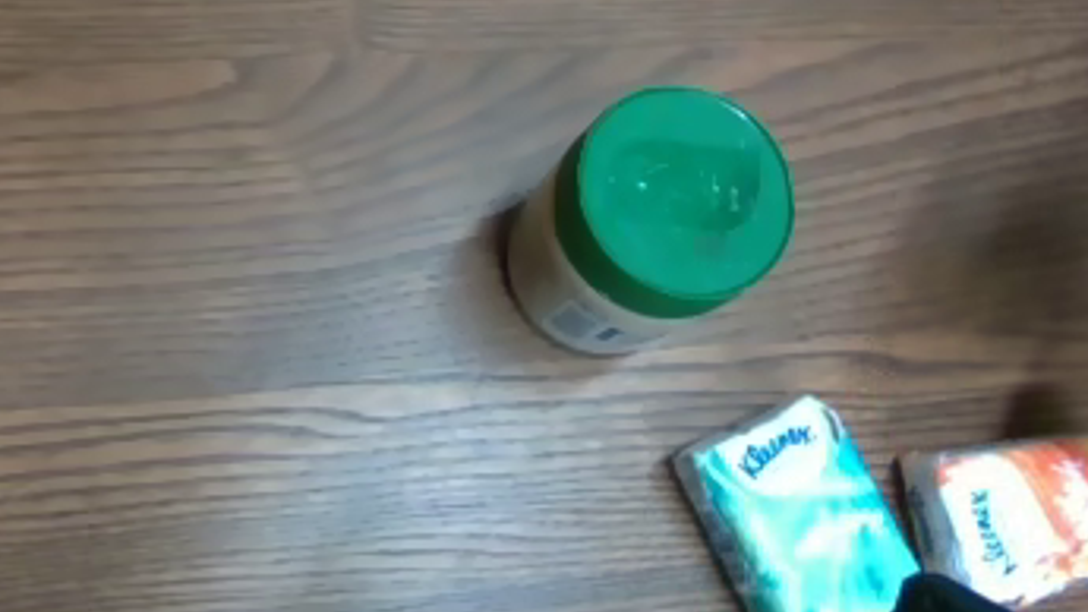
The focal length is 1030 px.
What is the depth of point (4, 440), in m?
0.329
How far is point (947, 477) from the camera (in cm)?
33.7
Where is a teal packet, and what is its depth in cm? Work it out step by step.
Pixel: (802, 528)
Opposite edges: (725, 574), (878, 492)
Span in pixels = √((878 - 725)² + (574 - 492)²) = 174 px
True span ≈ 5.6 cm
Distance from the camera = focal length × true span / span in pixels = 1030 × 5.6 / 174 = 33.1 cm
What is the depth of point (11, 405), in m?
0.332
